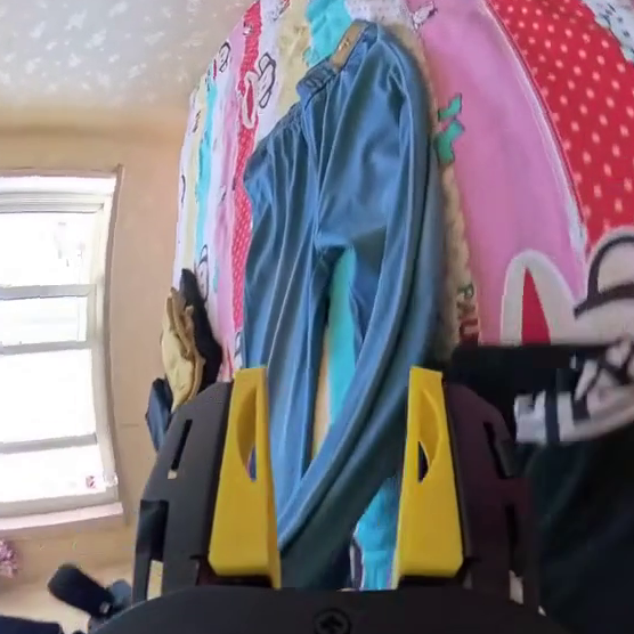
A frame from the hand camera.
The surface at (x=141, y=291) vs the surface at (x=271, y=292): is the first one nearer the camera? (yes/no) No.
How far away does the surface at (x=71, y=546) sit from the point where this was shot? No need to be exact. Roughly 119 centimetres.
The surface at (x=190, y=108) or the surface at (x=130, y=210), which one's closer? Going with the surface at (x=190, y=108).
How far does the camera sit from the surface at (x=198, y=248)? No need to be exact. Depth: 103 centimetres.
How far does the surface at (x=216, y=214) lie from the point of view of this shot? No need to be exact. Estimated at 92 centimetres.
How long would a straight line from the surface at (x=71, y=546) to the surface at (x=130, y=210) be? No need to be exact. Approximately 196 centimetres.
